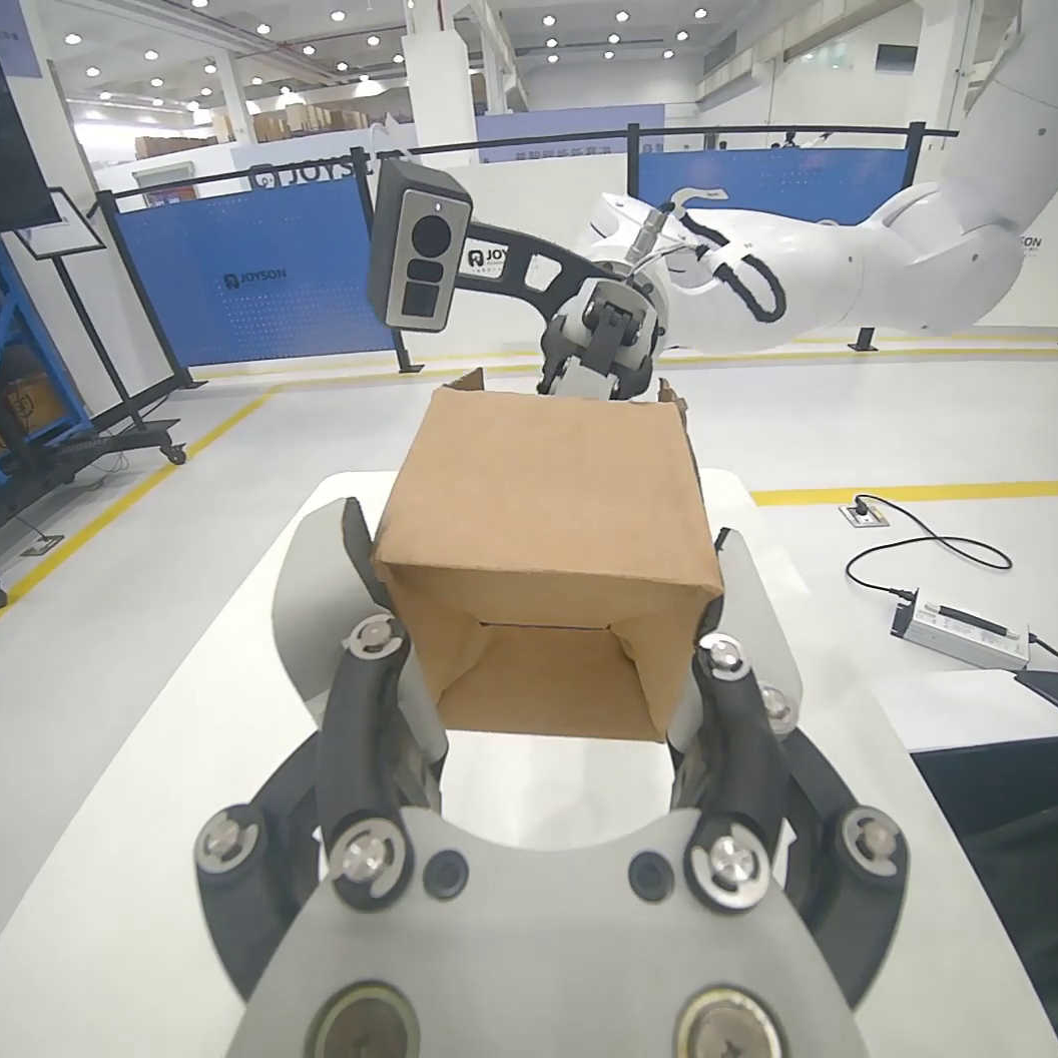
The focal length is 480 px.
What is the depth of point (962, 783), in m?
0.56
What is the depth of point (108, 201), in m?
2.43
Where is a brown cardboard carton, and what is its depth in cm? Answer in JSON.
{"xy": [545, 560], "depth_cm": 10.2}
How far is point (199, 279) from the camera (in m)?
2.71
